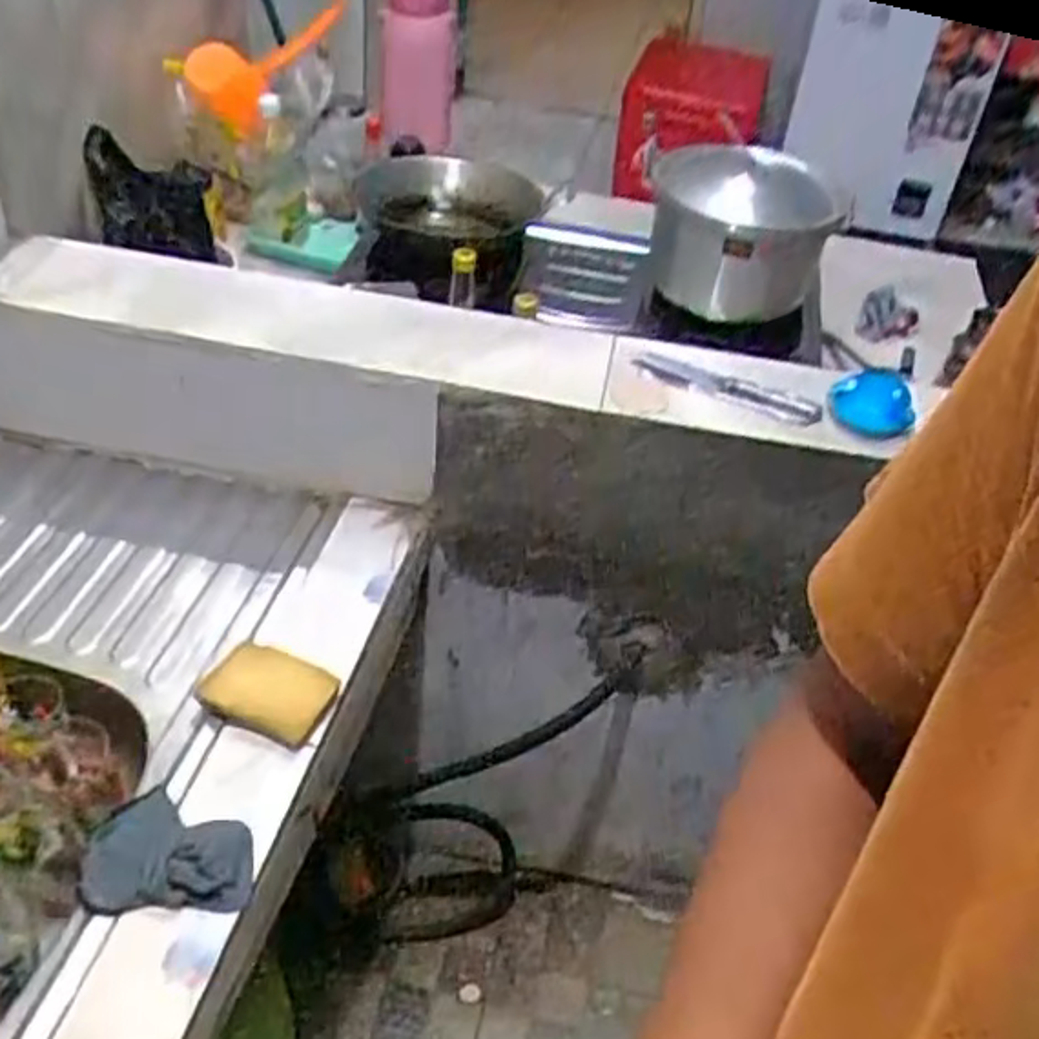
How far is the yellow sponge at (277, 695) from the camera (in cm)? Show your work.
Edge pixels: (212, 667), (325, 716)
Physical span ≈ 10.2 cm
Apparent span = √((325 - 212)² + (716 - 667)²) = 123 px
Focal length ≈ 1040 px
Depth = focal length × physical span / apparent span = 1040 × 10.2 / 123 = 86.2 cm
